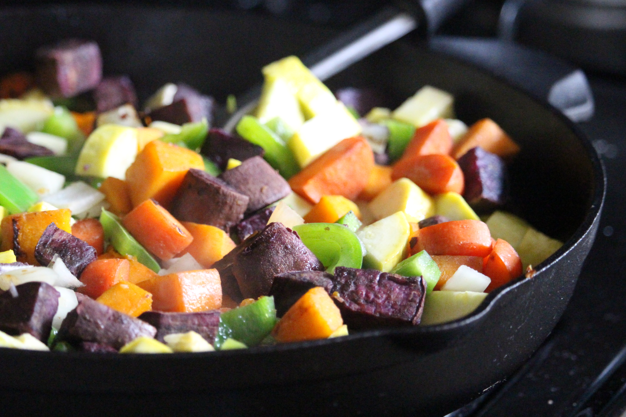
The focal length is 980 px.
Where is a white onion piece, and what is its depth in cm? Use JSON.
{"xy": [26, 277], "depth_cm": 30.5}
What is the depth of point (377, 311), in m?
0.30
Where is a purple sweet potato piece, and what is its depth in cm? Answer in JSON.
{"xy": [378, 297], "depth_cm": 30.6}
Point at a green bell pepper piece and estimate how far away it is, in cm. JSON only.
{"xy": [331, 245], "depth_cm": 34.3}
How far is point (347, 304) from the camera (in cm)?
30.4
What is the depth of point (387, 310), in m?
0.30
